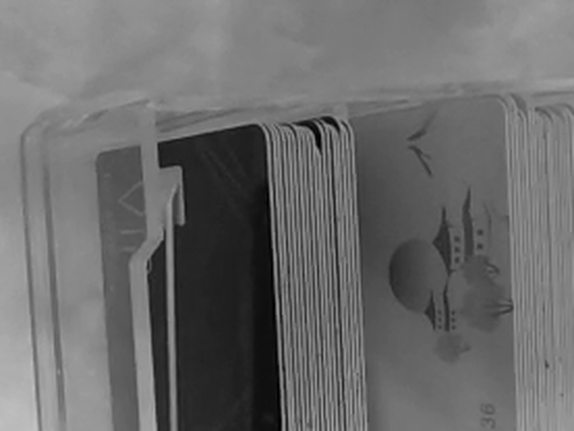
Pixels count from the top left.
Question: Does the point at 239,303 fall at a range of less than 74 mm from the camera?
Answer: No.

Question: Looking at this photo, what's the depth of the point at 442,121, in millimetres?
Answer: 137

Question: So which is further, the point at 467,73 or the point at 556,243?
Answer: point at 467,73

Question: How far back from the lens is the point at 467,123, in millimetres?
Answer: 134

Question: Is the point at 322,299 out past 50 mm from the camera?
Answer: Yes.

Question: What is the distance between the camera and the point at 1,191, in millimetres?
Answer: 170

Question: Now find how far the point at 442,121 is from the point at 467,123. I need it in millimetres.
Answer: 4

